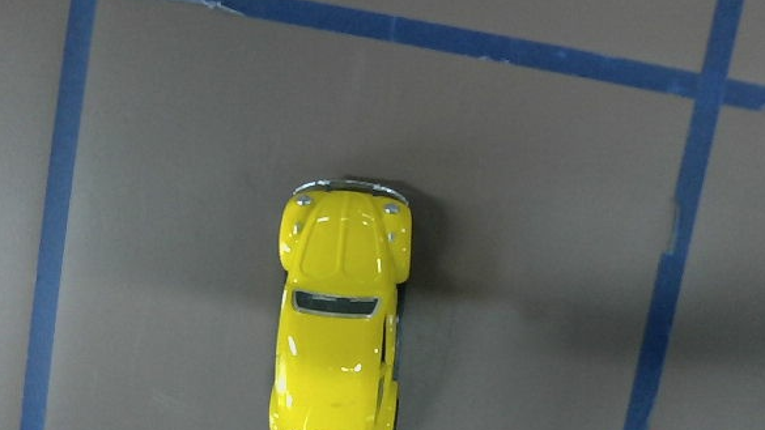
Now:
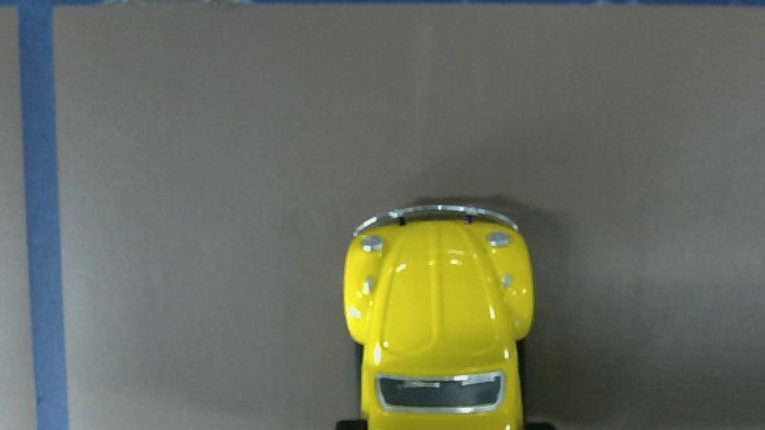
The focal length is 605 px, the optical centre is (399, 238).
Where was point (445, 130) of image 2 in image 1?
[365, 127]
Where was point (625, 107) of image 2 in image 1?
[491, 132]
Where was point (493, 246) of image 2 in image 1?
[387, 212]
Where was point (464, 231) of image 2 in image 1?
[369, 200]
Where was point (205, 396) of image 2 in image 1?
[164, 292]
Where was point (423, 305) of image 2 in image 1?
[326, 242]
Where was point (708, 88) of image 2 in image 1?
[549, 128]
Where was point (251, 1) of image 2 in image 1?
[243, 14]
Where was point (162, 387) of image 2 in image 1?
[133, 280]
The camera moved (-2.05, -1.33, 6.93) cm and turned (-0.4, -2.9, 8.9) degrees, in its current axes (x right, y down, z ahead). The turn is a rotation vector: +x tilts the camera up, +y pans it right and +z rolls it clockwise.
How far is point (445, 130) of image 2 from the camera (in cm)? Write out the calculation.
Match in image 1: (365, 127)
Lens distortion: small
With the camera's turn undone = (365, 127) rotated by (0.4, 2.9, -8.9) degrees = (378, 127)
Disparity in x = 378 − 445 = -67 px
Pixels from centre = 378 − 399 = -21 px
Depth = (focal length × move right − pixels from centre × move ahead) / disparity = (605 × (-2.05) − (-21) × 6.93) / (-67) = (-1240.25 − (-145.53)) / (-67) = -1094.72 / (-67) = 16.3 cm
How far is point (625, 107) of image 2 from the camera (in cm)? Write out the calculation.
Match in image 1: (491, 132)
Lens distortion: small
With the camera's turn undone = (491, 132) rotated by (0.4, 2.9, -8.9) degrees = (505, 111)
Disparity in x = 505 − 625 = -120 px
Pixels from centre = 505 − 399 = 106 px
Depth = (focal length × move right − pixels from centre × move ahead) / disparity = (605 × (-2.05) − 106 × 6.93) / (-120) = (-1240.25 − 734.58) / (-120) = -1974.83 / (-120) = 16.5 cm
